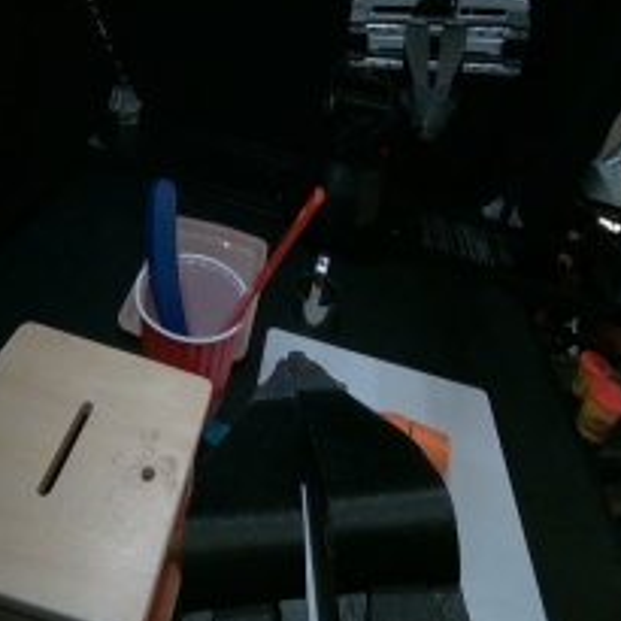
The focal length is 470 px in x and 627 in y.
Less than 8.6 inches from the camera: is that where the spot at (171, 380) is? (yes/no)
no
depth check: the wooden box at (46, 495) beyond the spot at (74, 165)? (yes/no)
no
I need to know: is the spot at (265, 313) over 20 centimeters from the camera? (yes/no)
yes
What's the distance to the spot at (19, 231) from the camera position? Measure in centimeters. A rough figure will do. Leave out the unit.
56
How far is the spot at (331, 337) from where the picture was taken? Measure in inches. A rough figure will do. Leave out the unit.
22
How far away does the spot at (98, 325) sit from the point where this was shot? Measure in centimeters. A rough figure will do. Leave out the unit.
49
